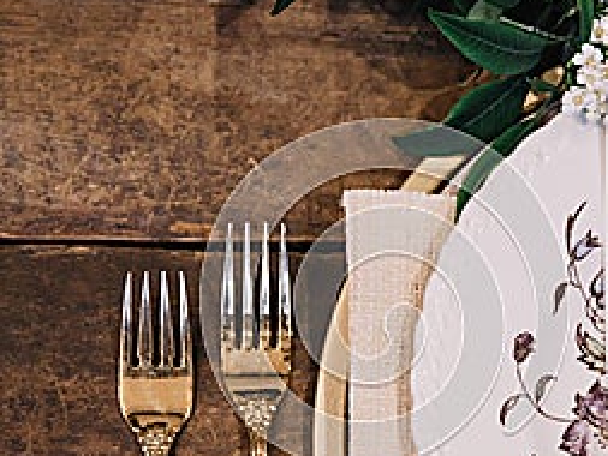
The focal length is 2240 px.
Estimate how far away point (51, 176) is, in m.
0.88
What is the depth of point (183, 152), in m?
0.89
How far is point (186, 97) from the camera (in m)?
0.90
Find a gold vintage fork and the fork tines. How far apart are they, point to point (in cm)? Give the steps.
Gold vintage fork: pixel (255, 406), depth ≈ 85.7 cm
Fork tines: pixel (246, 320), depth ≈ 86.1 cm
Gap in the image plane ≈ 3.3 cm
Depth gap = 86.1 − 85.7 = 0.4 cm
Distance = √(gap in the image plane² + depth gap²) = √(3.3² + 0.4²) = 3.3 cm
